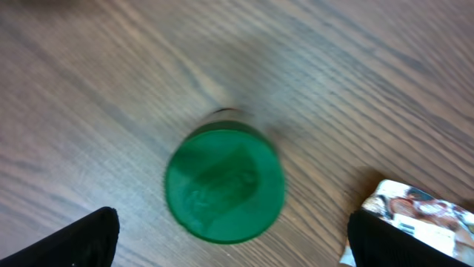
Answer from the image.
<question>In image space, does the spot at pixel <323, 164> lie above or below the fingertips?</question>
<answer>above</answer>
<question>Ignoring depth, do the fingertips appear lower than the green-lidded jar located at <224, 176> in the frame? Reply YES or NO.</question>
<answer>YES</answer>
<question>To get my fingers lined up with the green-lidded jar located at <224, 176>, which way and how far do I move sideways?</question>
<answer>left: 0.5 centimeters</answer>
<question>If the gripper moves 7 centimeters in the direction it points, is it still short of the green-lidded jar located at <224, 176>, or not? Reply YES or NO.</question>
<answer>NO</answer>
